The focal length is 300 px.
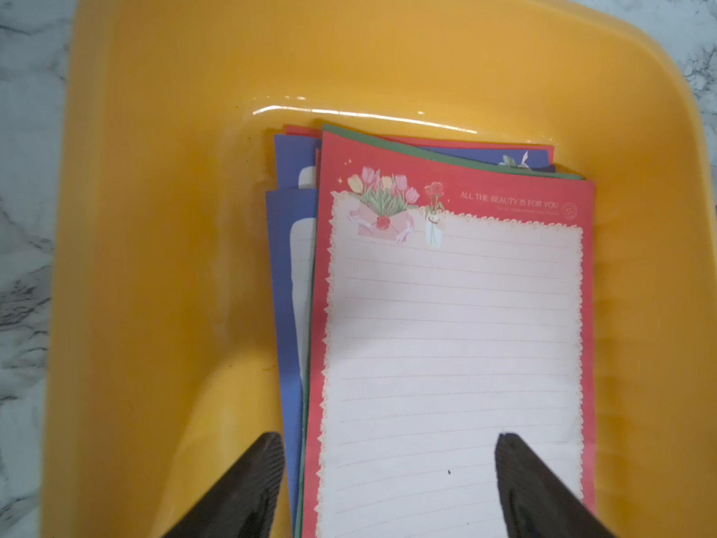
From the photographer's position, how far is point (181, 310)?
0.129m

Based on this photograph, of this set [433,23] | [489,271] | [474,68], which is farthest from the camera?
[489,271]

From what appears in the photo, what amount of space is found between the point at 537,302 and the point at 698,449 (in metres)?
0.097

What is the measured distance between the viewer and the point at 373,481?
14.3cm

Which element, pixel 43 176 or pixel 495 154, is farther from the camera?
pixel 495 154

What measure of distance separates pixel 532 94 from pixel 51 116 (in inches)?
8.79

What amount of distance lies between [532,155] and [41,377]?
262 mm

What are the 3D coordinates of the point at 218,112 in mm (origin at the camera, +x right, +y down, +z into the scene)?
(-60, -63, 138)

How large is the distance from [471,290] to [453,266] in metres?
0.017

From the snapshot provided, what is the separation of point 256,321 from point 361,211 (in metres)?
0.070

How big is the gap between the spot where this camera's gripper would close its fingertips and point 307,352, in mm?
60

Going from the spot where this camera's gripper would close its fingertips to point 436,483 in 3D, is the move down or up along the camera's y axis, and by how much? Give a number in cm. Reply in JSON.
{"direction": "down", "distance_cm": 5.1}

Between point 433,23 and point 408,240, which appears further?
point 408,240

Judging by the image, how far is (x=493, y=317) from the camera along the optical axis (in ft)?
0.533

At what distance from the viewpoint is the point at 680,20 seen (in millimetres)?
247

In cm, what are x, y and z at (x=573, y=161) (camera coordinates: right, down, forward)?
(13.8, -6.4, 18.2)

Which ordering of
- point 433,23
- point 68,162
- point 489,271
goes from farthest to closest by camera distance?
point 489,271, point 433,23, point 68,162

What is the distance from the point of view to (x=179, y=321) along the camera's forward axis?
12.8cm

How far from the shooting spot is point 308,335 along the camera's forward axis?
14.3 centimetres

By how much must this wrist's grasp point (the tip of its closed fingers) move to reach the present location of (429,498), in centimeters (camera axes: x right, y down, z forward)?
(2.7, 5.7, 5.4)

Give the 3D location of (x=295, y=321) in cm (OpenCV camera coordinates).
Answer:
(-2.8, 2.3, 14.2)

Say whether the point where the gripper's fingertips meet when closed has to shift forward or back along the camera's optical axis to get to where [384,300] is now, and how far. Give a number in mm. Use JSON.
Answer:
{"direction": "forward", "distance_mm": 57}

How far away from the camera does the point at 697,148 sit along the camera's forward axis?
133 millimetres

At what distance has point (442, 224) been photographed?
0.525ft

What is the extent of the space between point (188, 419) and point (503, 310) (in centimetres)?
16.1

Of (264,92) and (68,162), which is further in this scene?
(264,92)

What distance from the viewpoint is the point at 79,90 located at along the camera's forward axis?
8.4cm
